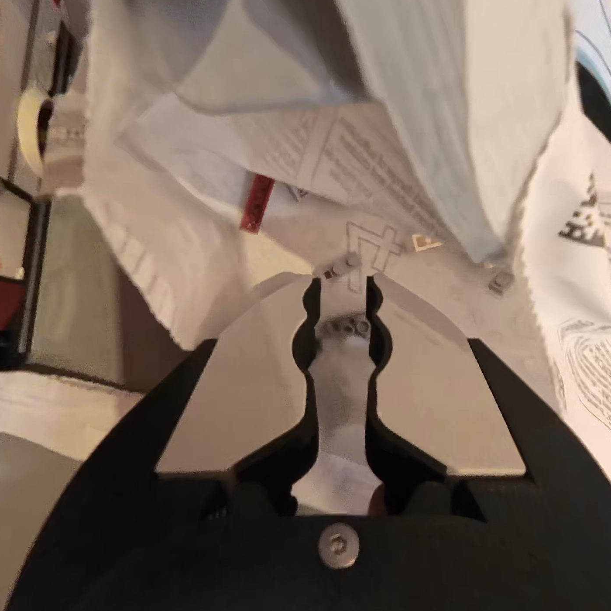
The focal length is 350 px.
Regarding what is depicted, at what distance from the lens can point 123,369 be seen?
15.1cm

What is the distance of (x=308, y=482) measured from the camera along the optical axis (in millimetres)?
158

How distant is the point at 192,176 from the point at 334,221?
0.211 feet

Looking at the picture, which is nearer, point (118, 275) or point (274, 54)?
point (274, 54)

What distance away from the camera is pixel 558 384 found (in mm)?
87

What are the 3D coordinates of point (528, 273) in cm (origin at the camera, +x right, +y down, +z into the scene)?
(3.4, -0.5, 5.0)

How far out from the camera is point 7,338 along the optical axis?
138 millimetres

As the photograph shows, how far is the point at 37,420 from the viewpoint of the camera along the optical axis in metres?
0.14

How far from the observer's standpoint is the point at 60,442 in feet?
0.48

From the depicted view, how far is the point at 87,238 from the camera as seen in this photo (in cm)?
15.3

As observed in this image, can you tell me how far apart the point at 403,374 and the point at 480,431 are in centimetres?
2.1

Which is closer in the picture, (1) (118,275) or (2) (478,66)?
(2) (478,66)

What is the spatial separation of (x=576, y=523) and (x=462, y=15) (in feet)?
0.23

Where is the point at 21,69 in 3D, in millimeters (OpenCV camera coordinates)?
(-93, -79, 129)

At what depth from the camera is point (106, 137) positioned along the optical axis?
6.6 centimetres

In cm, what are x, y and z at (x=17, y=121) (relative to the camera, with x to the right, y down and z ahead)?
(-9.4, -6.1, 12.9)

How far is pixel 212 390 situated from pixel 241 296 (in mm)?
70

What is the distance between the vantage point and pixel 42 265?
0.493 ft

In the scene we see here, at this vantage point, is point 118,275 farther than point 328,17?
Yes

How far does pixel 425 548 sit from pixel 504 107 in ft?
0.19

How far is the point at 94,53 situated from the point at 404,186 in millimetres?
52
